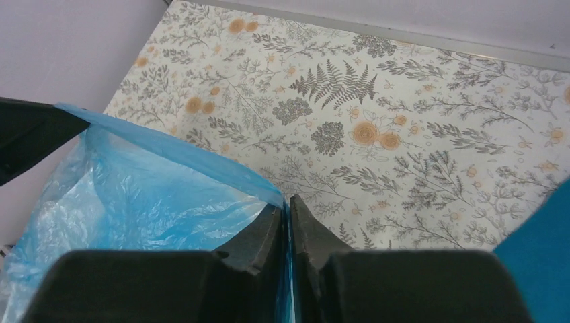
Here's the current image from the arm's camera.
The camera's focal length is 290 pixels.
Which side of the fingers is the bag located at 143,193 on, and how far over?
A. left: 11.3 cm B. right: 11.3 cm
A
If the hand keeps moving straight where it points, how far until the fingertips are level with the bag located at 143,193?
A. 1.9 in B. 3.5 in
A
